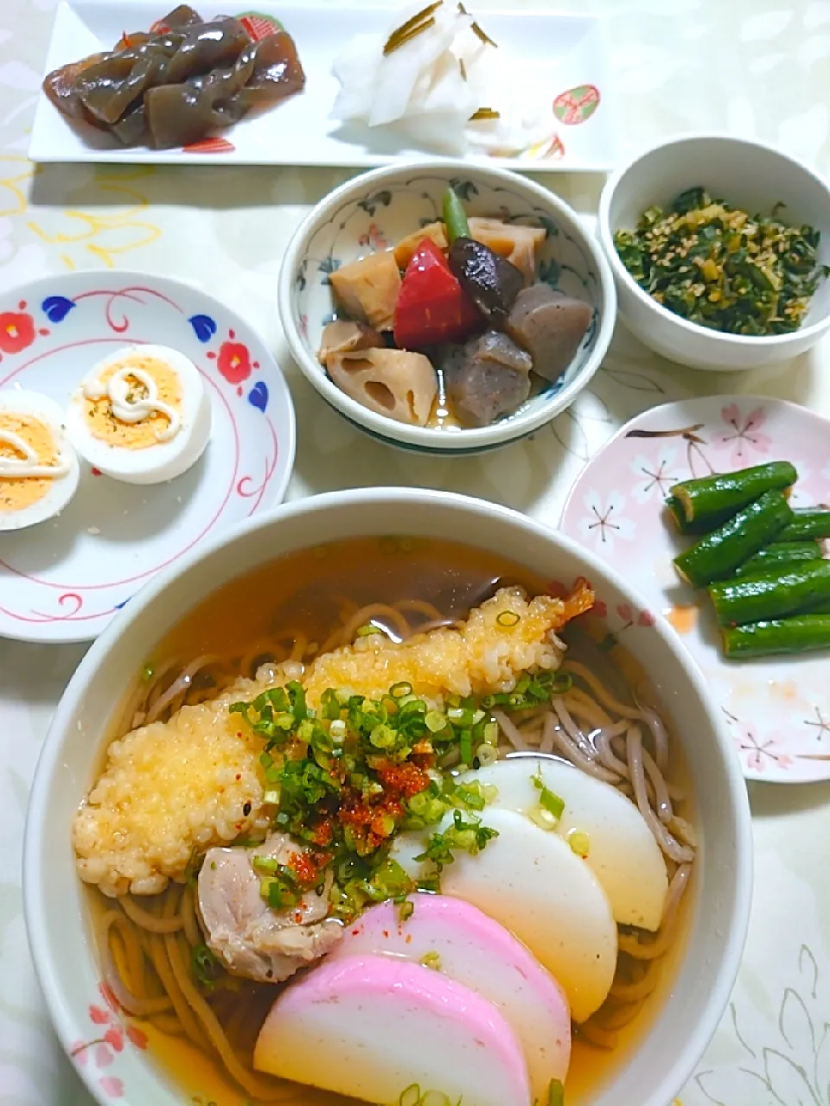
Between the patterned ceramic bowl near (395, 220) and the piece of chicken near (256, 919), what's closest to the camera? The piece of chicken
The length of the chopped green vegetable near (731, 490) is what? About 39mm
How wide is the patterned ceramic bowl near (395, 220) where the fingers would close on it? About 115mm
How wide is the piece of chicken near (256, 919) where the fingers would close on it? About 35mm
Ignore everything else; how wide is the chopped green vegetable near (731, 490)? About 13mm
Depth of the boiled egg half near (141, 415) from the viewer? About 375mm
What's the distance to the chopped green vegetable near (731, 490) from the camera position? About 371mm
